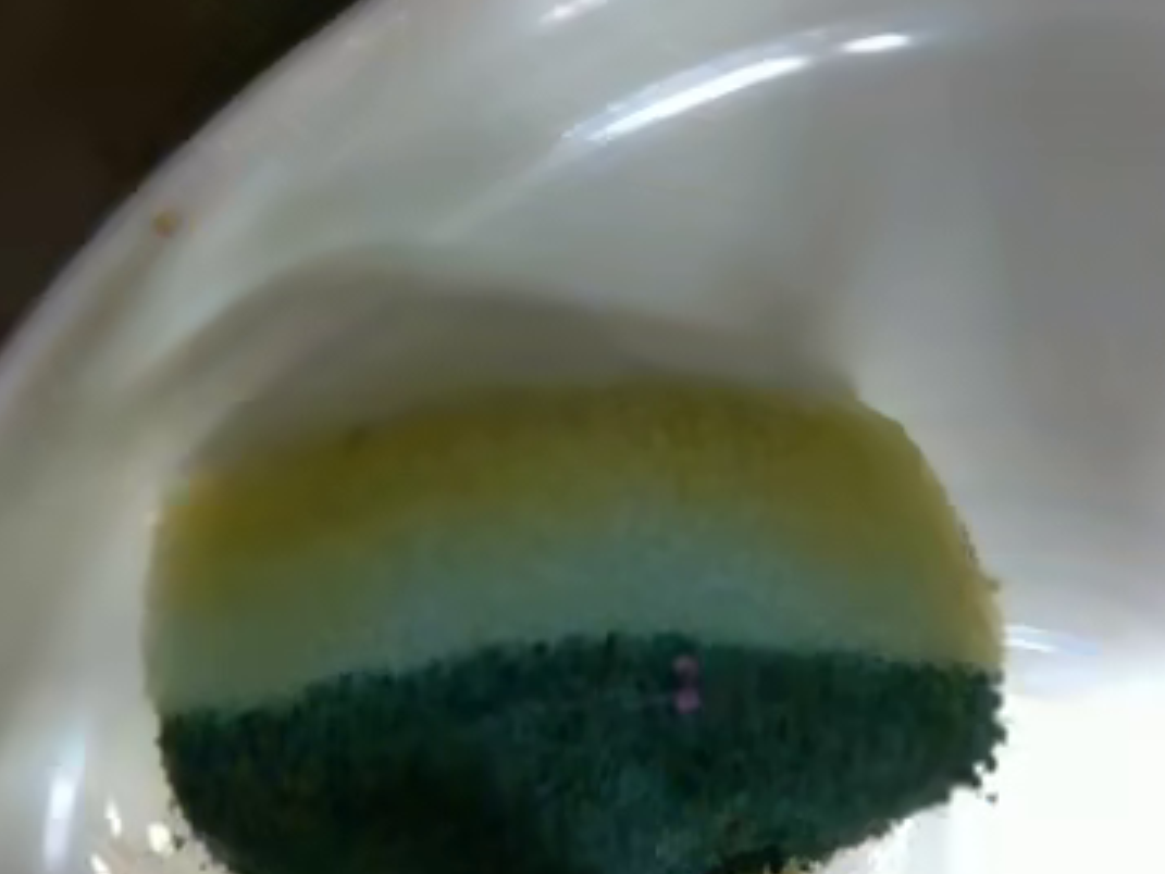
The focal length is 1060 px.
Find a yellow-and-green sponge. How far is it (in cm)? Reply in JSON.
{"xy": [579, 650], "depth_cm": 8.1}
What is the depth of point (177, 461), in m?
0.083
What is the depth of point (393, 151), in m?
0.077
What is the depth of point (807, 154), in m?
0.082
